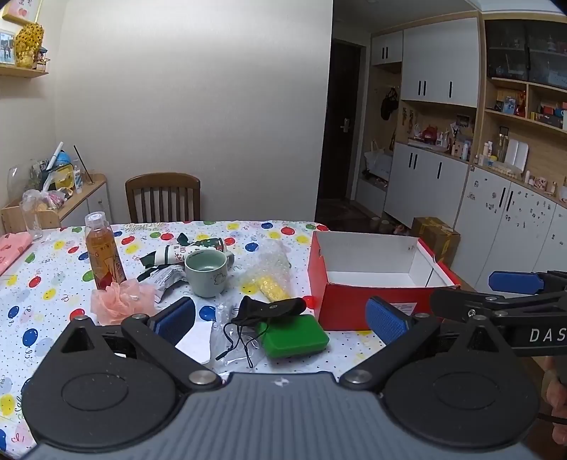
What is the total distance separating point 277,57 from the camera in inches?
48.65

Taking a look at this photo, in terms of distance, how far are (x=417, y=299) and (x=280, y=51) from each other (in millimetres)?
1419

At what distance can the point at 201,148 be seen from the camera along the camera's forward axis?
136.0 cm

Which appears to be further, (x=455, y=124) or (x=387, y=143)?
(x=387, y=143)

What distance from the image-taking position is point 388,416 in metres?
0.04

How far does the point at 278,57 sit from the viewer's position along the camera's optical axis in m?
1.24

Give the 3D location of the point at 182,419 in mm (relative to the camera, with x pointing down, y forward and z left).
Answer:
(38, 43, 20)

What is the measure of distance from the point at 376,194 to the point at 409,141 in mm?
767

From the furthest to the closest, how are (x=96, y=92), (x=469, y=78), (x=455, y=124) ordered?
(x=455, y=124) > (x=469, y=78) > (x=96, y=92)

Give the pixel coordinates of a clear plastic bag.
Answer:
[227,340]

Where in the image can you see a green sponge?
(294, 336)

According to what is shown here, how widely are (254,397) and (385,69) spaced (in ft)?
11.62

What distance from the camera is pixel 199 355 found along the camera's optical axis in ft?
1.16

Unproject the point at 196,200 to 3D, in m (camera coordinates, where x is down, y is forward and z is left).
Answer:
(-0.189, 1.367, 0.450)

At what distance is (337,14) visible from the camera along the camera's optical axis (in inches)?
82.62

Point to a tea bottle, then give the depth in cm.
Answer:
(103,251), 42.6 cm

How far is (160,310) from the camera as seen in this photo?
47.5cm

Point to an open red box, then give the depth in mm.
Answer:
(340, 304), 437 mm

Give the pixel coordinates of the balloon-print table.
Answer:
[46,283]

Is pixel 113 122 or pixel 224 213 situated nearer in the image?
pixel 113 122

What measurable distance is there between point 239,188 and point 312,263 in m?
1.03

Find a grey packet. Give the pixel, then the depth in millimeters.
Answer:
(167, 281), 508 millimeters

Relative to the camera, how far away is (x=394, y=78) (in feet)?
8.86
